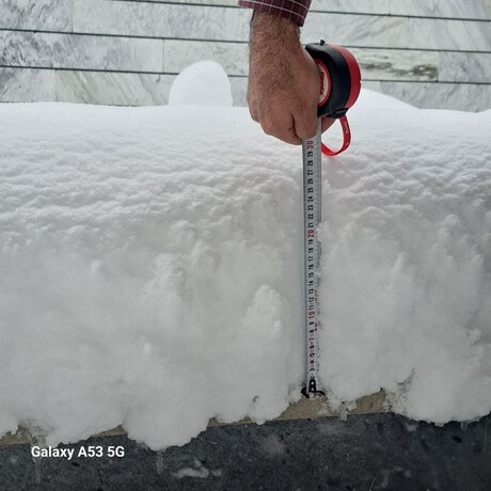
Euclidean distance the measuring tape blade at column 311, row 255 to the tape measure at column 312, row 149 = 13 centimeters
the measuring tape blade camera depth = 109 centimeters
the tape measure depth = 109 centimeters
